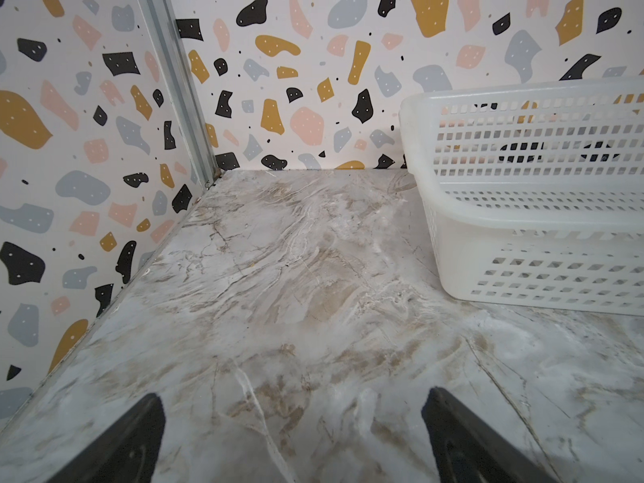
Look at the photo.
- Is it the case that the surface at column 543, row 36 is closer to the camera than the surface at column 16, row 204? Reply YES or NO.
- NO
- Looking at this photo, what's the depth of the surface at column 497, row 349?
- Maybe 22 cm.
- distance from the surface at column 543, row 36 to the surface at column 497, row 349?
- Roughly 38 cm.
